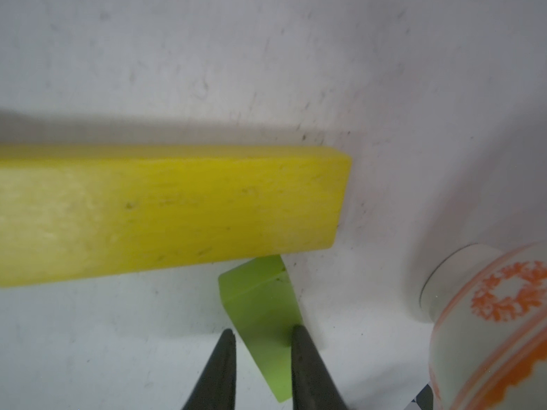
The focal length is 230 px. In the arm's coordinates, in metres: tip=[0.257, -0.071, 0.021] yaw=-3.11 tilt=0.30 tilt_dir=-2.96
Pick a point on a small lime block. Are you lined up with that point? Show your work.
Small lime block: at (255, 292)
Going straight down, the gripper lands at: (258, 344)
Offset right in the image: about -0.003 m
Offset up in the image: about 0.029 m
Image right, in the arm's axes = (cos(yaw), sin(yaw)) = (cos(-3.11), sin(-3.11)) = (-1.000, -0.032)
Image up, in the arm's axes = (-sin(yaw), cos(yaw)) = (0.032, -1.000)
Move = offset right * image right + offset up * image up = -0.003 * (-1.000, -0.032) + 0.029 * (0.032, -1.000) = (0.004, -0.029) m
Target = tip + move = (0.257, -0.071) + (0.004, -0.029) = (0.261, -0.100) m
Distance to move = sqrt(0.004^2 + (-0.029)^2) = 0.029 m
Lined up (within 0.02 m)? 0.029 >= 0.02, so no
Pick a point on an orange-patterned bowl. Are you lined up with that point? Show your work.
Orange-patterned bowl: at (494, 318)
Going straight down, the gripper lands at: (258, 344)
Offset right in the image: about 0.081 m
Offset up in the image: about 0.016 m
Image right, in the arm's axes = (cos(yaw), sin(yaw)) = (cos(-3.11), sin(-3.11)) = (-1.000, -0.032)
Image up, in the arm's axes = (-sin(yaw), cos(yaw)) = (0.032, -1.000)
Move = offset right * image right + offset up * image up = 0.081 * (-1.000, -0.032) + 0.016 * (0.032, -1.000) = (-0.080, -0.019) m
Target = tip + move = (0.257, -0.071) + (-0.080, -0.019) = (0.177, -0.090) m
Distance to move = sqrt((-0.080)^2 + (-0.019)^2) = 0.082 m
Lined up (within 0.02 m)? 0.082 >= 0.02, so no
